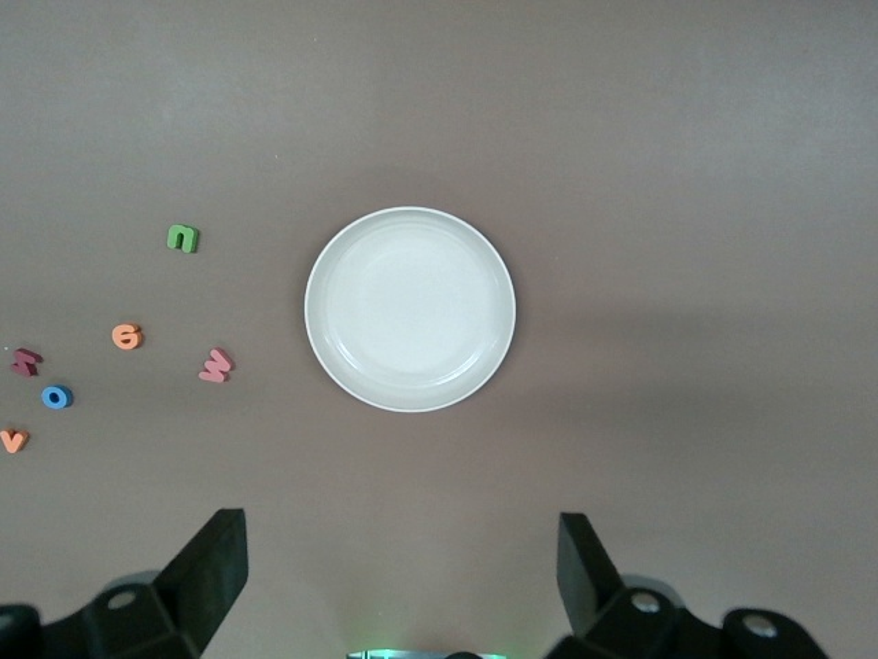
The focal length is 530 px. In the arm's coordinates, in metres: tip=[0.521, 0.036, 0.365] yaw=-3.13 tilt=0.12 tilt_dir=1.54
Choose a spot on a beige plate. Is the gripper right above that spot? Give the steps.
Beige plate: at (410, 308)
Where the gripper would land: (429, 304)
Offset right in the picture: about -0.018 m
Offset up in the picture: about -0.004 m
Picture right, in the arm's axes = (cos(yaw), sin(yaw)) = (cos(-3.13), sin(-3.13)) = (-1.000, -0.012)
Picture up, in the arm's axes = (-sin(yaw), cos(yaw)) = (0.012, -1.000)
Move = offset right * picture right + offset up * picture up = -0.018 * (-1.000, -0.012) + (-0.004) * (0.012, -1.000) = (0.018, 0.004) m
Target = tip + move = (0.521, 0.036) + (0.018, 0.004) = (0.539, 0.040) m
Distance to move = sqrt(0.018^2 + 0.004^2) = 0.018 m
Lined up (within 0.02 m)? 0.018 < 0.02, so yes
